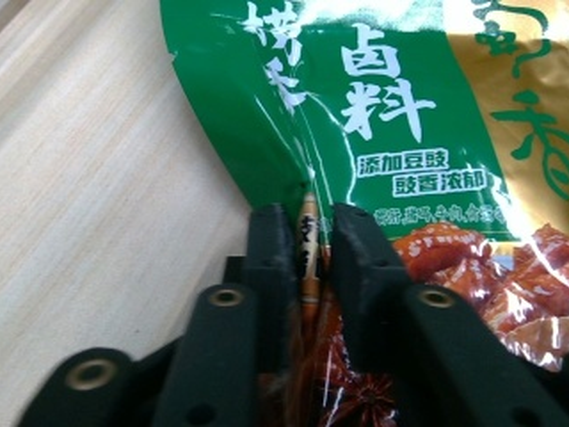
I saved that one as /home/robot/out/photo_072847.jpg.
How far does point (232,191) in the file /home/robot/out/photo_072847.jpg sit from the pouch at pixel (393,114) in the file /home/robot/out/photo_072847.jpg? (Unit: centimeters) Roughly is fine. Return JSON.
{"value_cm": 5}
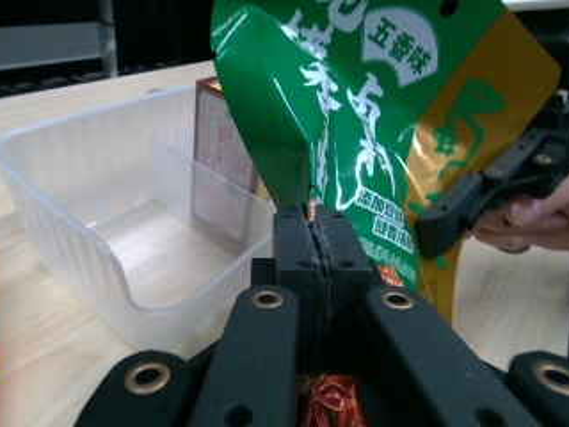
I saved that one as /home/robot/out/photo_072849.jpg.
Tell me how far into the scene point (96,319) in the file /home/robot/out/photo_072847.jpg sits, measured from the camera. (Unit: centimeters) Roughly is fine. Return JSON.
{"value_cm": 11}
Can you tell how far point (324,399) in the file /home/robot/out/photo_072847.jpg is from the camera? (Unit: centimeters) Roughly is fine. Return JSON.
{"value_cm": 8}
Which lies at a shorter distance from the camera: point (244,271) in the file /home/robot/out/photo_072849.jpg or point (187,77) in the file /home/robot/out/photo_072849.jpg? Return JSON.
{"value": "point (244,271) in the file /home/robot/out/photo_072849.jpg"}
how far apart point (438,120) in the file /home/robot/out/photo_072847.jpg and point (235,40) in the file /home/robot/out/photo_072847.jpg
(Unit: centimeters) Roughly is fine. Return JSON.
{"value_cm": 7}
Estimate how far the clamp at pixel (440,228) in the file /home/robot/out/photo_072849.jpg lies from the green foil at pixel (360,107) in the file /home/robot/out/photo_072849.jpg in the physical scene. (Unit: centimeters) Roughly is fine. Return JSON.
{"value_cm": 6}
